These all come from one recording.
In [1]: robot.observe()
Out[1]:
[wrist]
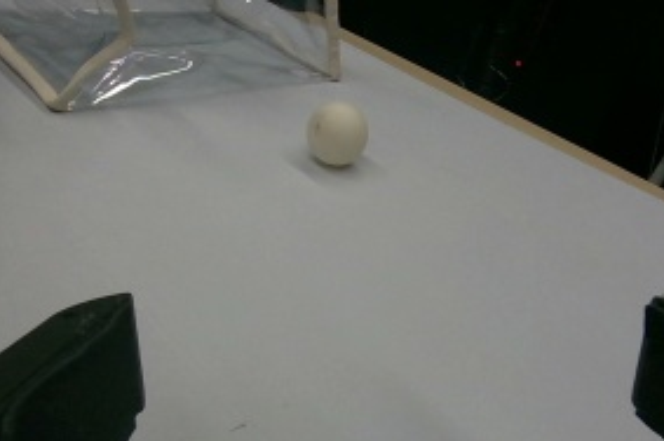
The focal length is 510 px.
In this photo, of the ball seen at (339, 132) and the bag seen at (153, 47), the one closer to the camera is the ball.
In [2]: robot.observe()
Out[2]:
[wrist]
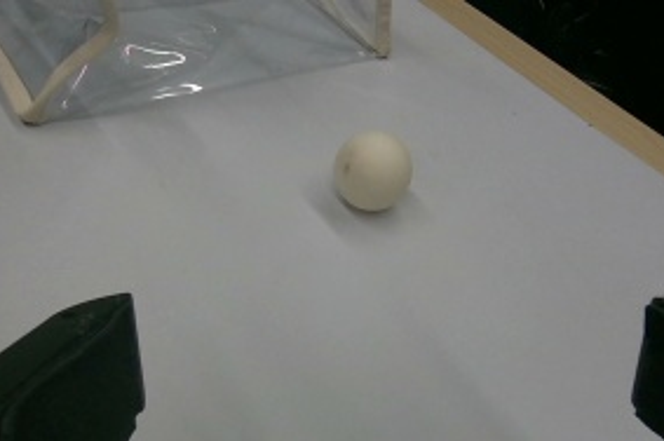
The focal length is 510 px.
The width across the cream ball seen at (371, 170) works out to 0.038 m.
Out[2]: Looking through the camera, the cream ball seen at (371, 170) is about 0.242 m away.
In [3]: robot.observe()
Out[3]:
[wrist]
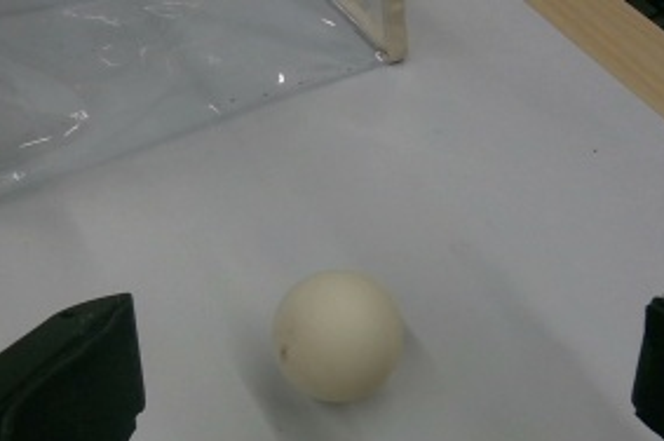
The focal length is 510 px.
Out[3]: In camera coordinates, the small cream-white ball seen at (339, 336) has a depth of 0.138 m.
